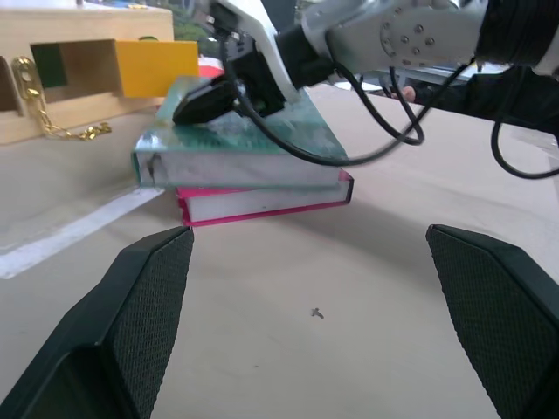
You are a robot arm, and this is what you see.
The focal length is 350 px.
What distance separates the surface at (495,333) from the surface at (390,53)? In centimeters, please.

about 23.4cm

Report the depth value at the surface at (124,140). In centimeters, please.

about 40.8cm

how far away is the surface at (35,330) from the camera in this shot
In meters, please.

about 0.181m

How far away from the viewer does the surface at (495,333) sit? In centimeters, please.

about 7.2cm

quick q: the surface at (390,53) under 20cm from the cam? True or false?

false

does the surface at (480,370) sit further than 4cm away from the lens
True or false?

true

